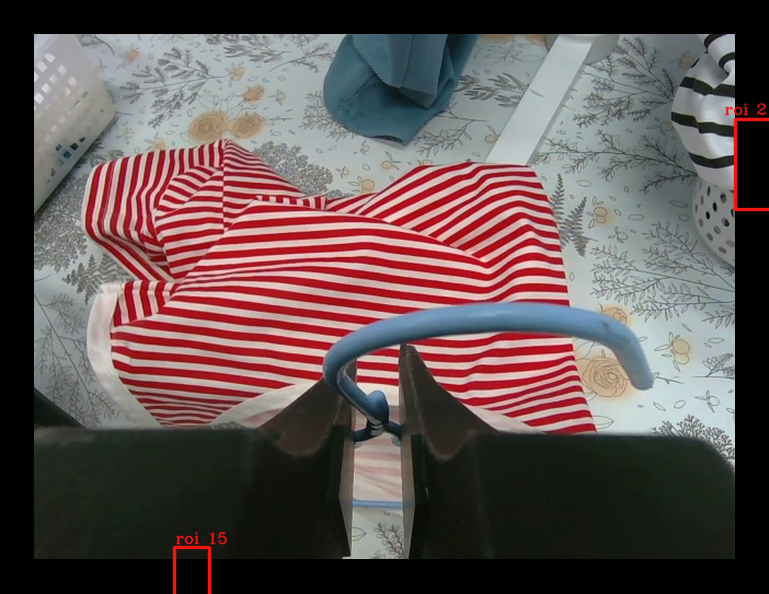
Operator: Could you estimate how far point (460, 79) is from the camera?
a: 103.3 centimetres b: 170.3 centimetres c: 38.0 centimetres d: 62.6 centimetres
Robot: c: 38.0 centimetres
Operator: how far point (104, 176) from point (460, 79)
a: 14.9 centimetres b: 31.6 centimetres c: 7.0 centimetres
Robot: b: 31.6 centimetres
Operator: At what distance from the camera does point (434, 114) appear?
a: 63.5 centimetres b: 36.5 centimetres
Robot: b: 36.5 centimetres
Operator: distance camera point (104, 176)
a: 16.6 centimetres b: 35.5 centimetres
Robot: b: 35.5 centimetres
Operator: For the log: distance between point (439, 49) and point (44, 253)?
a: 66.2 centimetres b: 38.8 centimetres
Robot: b: 38.8 centimetres
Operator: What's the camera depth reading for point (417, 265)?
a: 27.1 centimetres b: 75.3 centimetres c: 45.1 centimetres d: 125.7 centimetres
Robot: a: 27.1 centimetres
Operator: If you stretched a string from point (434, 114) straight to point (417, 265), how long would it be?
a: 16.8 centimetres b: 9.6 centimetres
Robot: a: 16.8 centimetres
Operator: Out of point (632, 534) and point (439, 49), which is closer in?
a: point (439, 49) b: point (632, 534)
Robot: b: point (632, 534)
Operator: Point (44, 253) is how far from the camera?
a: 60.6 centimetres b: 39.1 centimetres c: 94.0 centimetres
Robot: b: 39.1 centimetres
